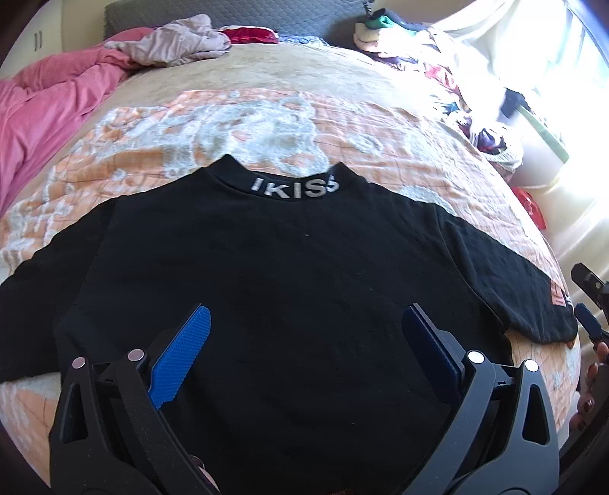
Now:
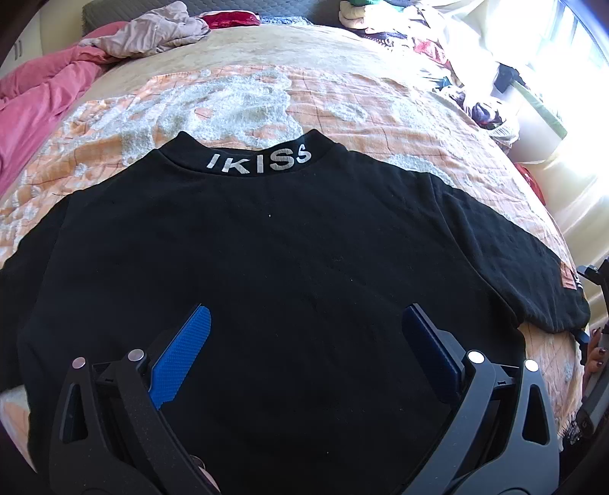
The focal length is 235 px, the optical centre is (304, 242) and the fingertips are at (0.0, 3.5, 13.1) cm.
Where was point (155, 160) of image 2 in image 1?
[205, 179]
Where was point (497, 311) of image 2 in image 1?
[487, 321]
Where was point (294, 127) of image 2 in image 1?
[321, 157]
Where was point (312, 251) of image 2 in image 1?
[341, 265]
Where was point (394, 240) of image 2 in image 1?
[404, 260]
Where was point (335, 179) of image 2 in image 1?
[358, 207]
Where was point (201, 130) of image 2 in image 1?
[238, 152]
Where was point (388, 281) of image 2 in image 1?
[399, 292]
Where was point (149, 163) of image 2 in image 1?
[199, 180]
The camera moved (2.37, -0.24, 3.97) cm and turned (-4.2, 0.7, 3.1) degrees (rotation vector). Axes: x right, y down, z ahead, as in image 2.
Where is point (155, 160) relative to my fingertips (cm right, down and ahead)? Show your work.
Match in image 1: (205, 179)
Lens distortion: too large to triangulate
Estimated depth: about 16.4 cm
Right of the camera: about -12.8 cm
Down from the camera: about -7.0 cm
Offset = (right, down, depth) - fingertips = (-12.8, -7.0, 16.4) - (0.0, 3.5, 13.1) = (-12.8, -10.5, 3.3) cm
Between the fingers? no
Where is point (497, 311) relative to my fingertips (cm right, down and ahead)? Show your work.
Match in image 1: (487, 321)
Lens distortion: too large to triangulate
Estimated depth: about 13.7 cm
Right of the camera: about 15.8 cm
Down from the camera: about 5.6 cm
Offset = (right, down, depth) - fingertips = (15.8, 5.6, 13.7) - (0.0, 3.5, 13.1) = (15.8, 2.1, 0.6) cm
Between the fingers? no
